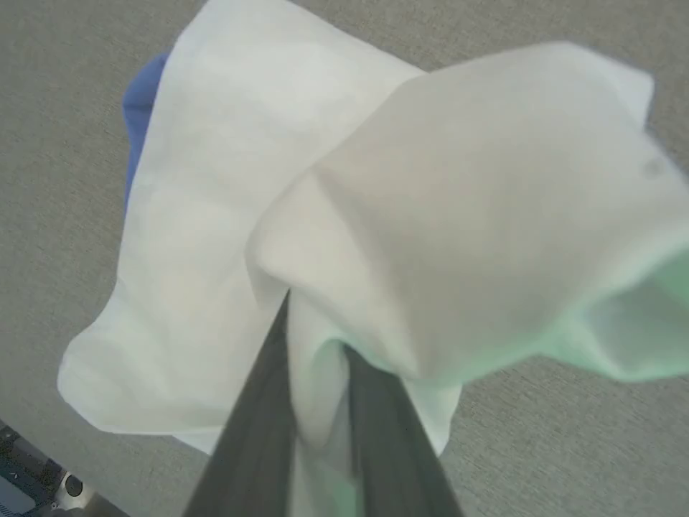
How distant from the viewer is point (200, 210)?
6.20 inches

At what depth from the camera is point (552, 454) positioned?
0.170 metres

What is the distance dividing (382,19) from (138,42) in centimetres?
13.5

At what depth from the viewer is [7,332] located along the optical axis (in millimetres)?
182

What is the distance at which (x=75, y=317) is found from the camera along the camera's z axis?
0.586 ft

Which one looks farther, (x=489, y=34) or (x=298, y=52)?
(x=489, y=34)

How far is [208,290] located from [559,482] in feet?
0.608

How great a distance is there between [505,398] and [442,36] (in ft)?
0.593

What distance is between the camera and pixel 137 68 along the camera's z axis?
18.2cm

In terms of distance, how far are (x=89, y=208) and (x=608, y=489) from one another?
292mm

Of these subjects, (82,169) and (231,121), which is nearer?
(231,121)

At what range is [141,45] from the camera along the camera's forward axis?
183mm

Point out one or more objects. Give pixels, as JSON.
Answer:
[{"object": "garment", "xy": [310, 238]}]

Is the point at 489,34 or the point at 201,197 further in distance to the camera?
the point at 489,34

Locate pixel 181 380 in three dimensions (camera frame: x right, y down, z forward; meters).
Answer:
(-0.079, 0.060, 0.165)

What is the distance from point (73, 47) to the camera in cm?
18.4

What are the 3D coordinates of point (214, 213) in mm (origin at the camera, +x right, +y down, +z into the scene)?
(-60, -21, 158)

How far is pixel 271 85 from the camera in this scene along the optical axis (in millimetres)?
151
